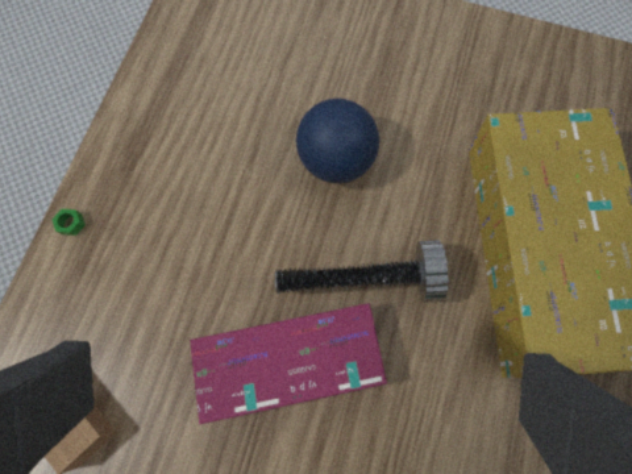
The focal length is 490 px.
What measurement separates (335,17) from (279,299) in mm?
223

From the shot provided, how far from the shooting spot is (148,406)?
0.307 metres

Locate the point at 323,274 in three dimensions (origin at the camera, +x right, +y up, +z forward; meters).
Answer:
(0.005, -0.023, 0.298)

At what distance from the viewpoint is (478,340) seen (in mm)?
306

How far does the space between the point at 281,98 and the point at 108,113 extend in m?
0.125

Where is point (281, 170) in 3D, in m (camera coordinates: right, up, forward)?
(-0.024, 0.047, 0.347)

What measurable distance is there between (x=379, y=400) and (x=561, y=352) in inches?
4.35

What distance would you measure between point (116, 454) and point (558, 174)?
0.312m

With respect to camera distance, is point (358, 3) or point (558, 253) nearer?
point (558, 253)

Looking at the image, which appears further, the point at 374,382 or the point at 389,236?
the point at 389,236

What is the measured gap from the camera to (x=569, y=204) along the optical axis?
27.5 centimetres

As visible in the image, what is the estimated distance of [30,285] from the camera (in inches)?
13.14

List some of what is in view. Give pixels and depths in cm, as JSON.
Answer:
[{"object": "bolt", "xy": [395, 273], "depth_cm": 29.7}, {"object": "nut", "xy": [62, 219], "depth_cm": 34.1}, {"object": "ball", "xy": [337, 141], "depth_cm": 29.3}, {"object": "box", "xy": [286, 362], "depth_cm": 28.6}]

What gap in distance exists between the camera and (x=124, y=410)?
1.009ft

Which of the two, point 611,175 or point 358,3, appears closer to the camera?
point 611,175

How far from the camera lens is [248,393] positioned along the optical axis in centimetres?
28.3

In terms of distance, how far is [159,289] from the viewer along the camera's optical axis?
0.328 metres

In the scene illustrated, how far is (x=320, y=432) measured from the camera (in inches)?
11.67
